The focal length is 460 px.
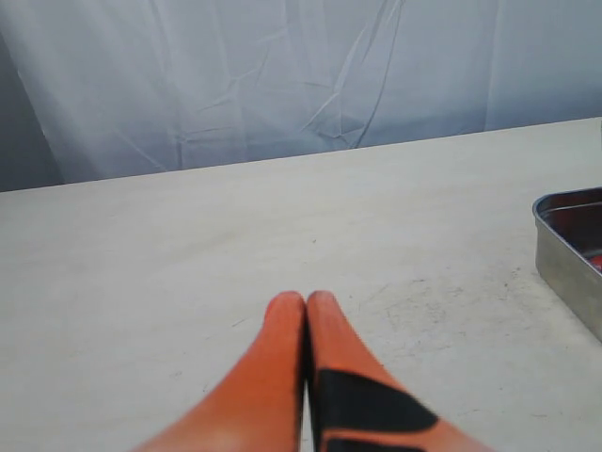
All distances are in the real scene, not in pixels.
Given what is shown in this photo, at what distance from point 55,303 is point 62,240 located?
120 millimetres

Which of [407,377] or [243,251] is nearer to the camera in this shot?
[407,377]

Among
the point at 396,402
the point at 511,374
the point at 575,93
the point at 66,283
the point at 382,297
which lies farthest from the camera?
the point at 575,93

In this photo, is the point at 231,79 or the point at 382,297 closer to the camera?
the point at 382,297

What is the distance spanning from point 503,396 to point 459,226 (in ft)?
0.701

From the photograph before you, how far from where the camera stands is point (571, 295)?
1.214 feet

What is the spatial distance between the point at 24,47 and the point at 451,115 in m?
0.637

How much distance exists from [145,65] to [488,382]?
0.590 metres

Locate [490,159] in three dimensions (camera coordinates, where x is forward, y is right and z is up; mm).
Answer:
(640, 262, 62)

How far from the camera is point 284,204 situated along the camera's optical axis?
0.571 metres

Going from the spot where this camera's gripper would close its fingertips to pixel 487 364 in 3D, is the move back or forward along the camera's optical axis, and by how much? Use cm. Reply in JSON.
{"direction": "forward", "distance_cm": 21.8}

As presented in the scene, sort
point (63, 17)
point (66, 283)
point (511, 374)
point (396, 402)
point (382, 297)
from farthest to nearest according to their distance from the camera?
point (63, 17) → point (66, 283) → point (382, 297) → point (511, 374) → point (396, 402)

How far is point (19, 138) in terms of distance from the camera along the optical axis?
0.709 m

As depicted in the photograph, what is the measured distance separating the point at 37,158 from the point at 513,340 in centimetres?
70.3

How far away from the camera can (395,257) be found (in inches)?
17.98

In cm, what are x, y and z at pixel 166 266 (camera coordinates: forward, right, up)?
(47.9, -13.8, -6.3)

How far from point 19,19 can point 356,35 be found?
1.510 feet

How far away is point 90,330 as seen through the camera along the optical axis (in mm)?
406

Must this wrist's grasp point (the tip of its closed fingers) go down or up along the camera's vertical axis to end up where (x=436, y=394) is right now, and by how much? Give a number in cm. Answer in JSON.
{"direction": "down", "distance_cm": 9.8}

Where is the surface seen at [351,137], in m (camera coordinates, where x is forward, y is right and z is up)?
(0.754, 0.084, 0.110)

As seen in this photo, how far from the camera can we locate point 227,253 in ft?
1.605

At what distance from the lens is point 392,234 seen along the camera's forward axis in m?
0.494

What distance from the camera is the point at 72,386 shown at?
1.162 ft

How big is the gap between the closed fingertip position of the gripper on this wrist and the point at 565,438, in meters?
0.257

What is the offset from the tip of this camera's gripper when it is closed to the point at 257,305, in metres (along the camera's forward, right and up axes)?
(0.293, -0.040, -0.058)

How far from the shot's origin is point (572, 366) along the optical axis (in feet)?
1.085
